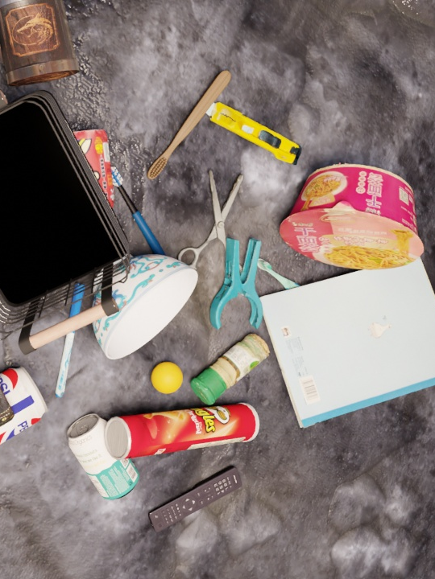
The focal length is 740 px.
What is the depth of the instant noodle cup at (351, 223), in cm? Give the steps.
Edges: (279, 226), (417, 226)
Actual size parallel to the image plane ≈ 17.7 cm
Size in pixels = 417 - 279 = 138 px
Distance from the camera = focal length * actual size / size in pixels = 740 * 17.7 / 138 = 94.9 cm
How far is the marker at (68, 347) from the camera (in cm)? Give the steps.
Edges: (80, 283), (57, 397)
Actual size parallel to the image plane ≈ 14.1 cm
Size in pixels = sqrt((80 - 57)^2 + (397 - 283)^2) = 116 px
Distance from the camera = focal length * actual size / size in pixels = 740 * 14.1 / 116 = 89.9 cm
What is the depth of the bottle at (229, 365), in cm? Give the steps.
Edges: (196, 396), (263, 339)
Actual size parallel to the image plane ≈ 11.6 cm
Size in pixels = sqrt((263 - 196)^2 + (396 - 339)^2) = 88 px
Distance from the camera = focal length * actual size / size in pixels = 740 * 11.6 / 88 = 97.5 cm
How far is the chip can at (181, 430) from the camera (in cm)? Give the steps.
Edges: (105, 440), (259, 421)
Actual size parallel to the image plane ≈ 19.3 cm
Size in pixels = sqrt((259 - 105)^2 + (440 - 421)^2) = 155 px
Distance from the camera = focal length * actual size / size in pixels = 740 * 19.3 / 155 = 92.1 cm
